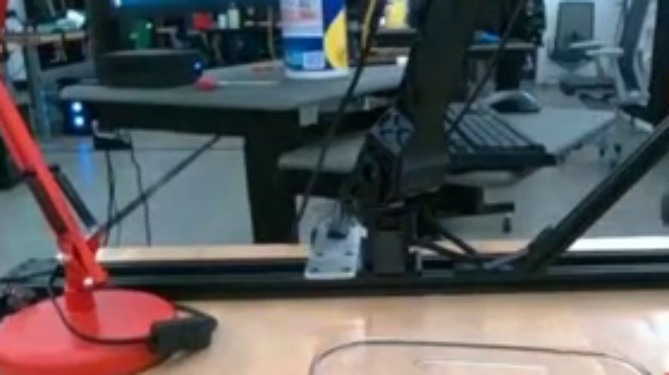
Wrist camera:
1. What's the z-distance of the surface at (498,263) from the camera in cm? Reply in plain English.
From the look of it, the surface at (498,263) is 75.8 cm from the camera.
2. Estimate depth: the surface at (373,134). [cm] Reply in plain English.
In this image, the depth of the surface at (373,134) is roughly 74.1 cm.
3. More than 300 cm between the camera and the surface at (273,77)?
no
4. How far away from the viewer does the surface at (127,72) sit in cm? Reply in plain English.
The distance from the camera to the surface at (127,72) comes out to 125.9 cm.
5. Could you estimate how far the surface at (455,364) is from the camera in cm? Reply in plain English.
From where the picture was taken, the surface at (455,364) is about 59.9 cm away.
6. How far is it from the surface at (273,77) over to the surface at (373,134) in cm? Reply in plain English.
The straight-line distance between the surface at (273,77) and the surface at (373,134) is 64.3 cm.
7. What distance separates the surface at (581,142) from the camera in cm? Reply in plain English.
The camera sees the surface at (581,142) at a depth of 111.5 cm.
